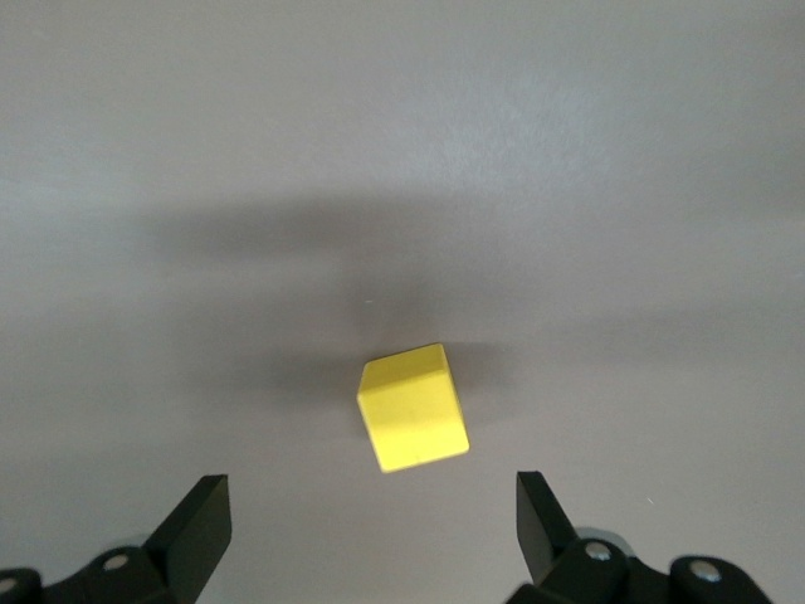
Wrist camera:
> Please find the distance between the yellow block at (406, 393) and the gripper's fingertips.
Around 0.083 metres to the yellow block at (406, 393).
